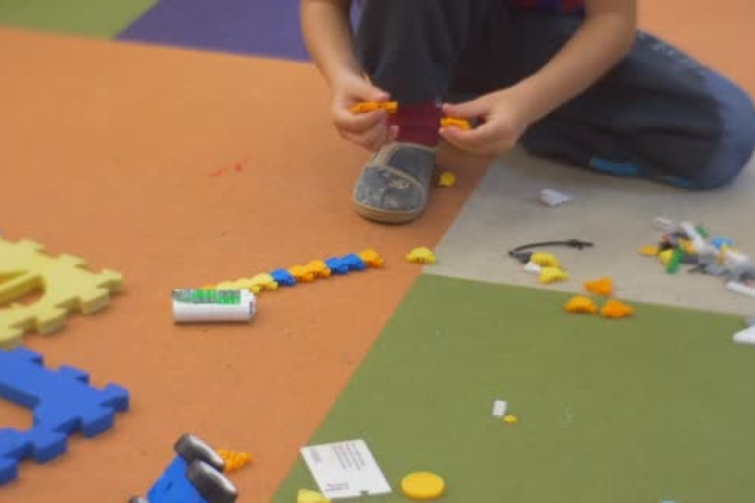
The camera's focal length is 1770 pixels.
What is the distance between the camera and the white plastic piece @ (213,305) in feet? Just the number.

5.5

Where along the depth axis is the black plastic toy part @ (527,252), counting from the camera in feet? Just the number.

6.0

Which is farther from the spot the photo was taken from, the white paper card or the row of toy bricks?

row of toy bricks

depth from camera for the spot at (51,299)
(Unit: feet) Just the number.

5.5

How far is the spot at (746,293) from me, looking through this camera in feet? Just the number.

5.8

